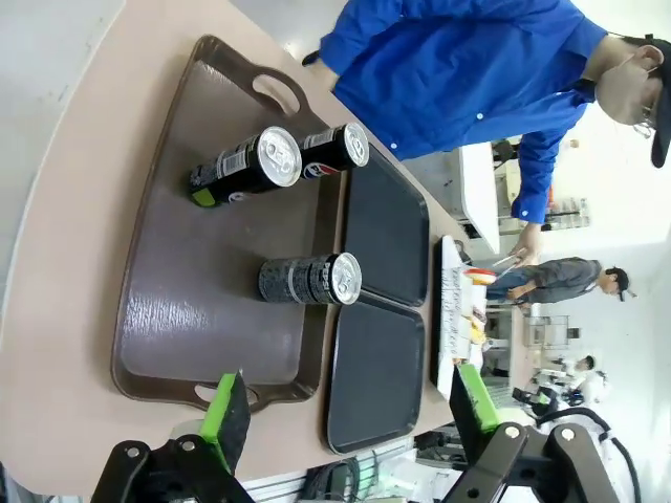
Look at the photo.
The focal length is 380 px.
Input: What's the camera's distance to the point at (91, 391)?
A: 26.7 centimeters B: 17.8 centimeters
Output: A
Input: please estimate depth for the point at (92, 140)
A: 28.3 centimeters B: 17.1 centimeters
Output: A
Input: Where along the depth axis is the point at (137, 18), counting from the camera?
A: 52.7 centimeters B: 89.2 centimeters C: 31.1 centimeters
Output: C
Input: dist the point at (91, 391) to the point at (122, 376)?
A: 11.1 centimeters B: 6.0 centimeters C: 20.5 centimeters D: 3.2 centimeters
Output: D
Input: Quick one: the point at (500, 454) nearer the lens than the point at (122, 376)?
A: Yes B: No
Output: A
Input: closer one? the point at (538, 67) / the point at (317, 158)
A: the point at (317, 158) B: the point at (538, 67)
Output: A
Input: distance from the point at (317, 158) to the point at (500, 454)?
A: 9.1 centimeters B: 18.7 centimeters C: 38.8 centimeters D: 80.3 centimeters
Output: C
